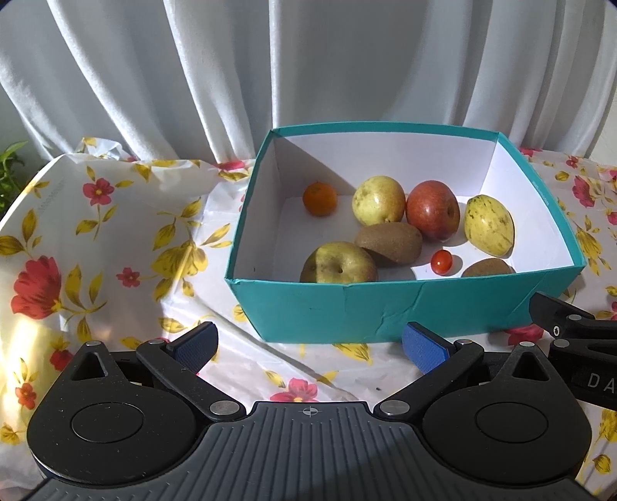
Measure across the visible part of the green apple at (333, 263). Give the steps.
Physical size ≈ 6.2 cm
Opposite edges: (304, 263), (375, 263)
Apparent size = 375 - 304 = 71 px
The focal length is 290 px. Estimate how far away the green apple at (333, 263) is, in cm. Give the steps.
Distance from the camera = focal length · physical size / apparent size = 290 · 6.2 / 71 = 25.3 cm
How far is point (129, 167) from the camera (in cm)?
32.7
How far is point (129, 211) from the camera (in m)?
0.328
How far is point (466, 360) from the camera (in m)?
0.079
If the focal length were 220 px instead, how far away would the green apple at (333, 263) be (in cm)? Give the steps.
Distance from the camera = focal length · physical size / apparent size = 220 · 6.2 / 71 = 19.2 cm
